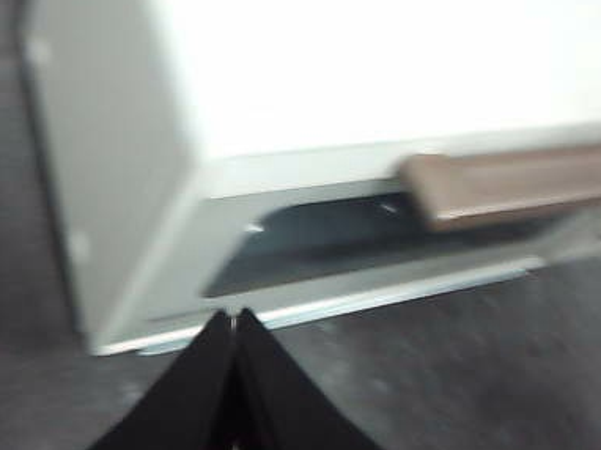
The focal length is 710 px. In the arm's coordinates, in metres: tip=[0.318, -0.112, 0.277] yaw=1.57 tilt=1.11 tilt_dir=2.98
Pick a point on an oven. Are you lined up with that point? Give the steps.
Oven: pixel (350, 14)
Spot straight below the gripper: below the image
Gap right in the image ≈ 0.056 m
Gap up in the image ≈ 0.154 m
Image right, in the arm's axes = (cos(yaw), sin(yaw)) = (cos(1.57), sin(1.57)) = (0.001, 1.000)
Image up, in the arm's axes = (-sin(yaw), cos(yaw)) = (-1.000, 0.001)
Move = gap right · image right + gap up · image up = 0.056 · (0.001, 1.000) + 0.154 · (-1.000, 0.001) = (-0.154, 0.056) m
Target = tip + move = (0.318, -0.112) + (-0.154, 0.056) = (0.164, -0.056) m
Length of the move = √((-0.154)² + 0.056²) = 0.164 m
Lined up (within 0.02 m)? 0.164 ≥ 0.02, so no
